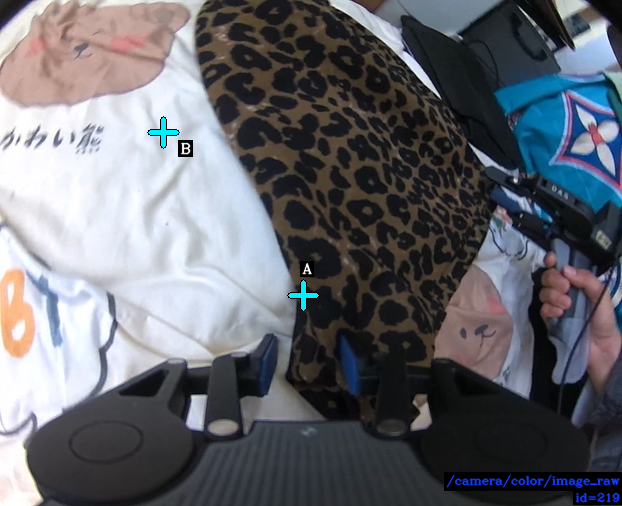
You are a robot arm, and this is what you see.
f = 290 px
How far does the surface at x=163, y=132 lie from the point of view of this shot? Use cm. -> about 15.1 centimetres
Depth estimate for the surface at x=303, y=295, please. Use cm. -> about 15.7 centimetres
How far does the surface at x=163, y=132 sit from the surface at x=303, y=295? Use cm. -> about 13.6 centimetres
